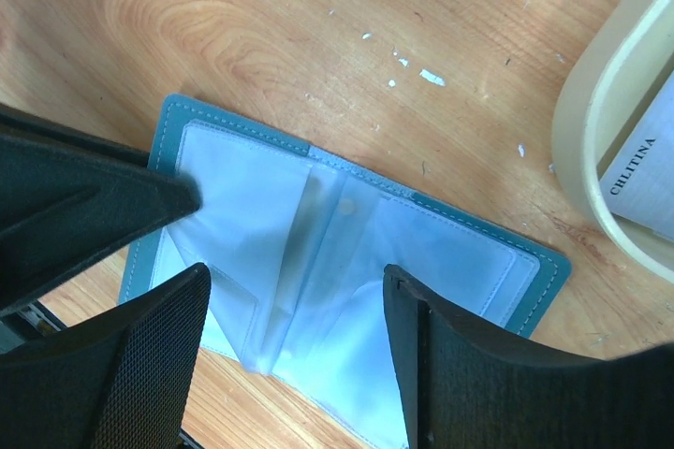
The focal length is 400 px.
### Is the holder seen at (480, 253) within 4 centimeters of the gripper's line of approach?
No.

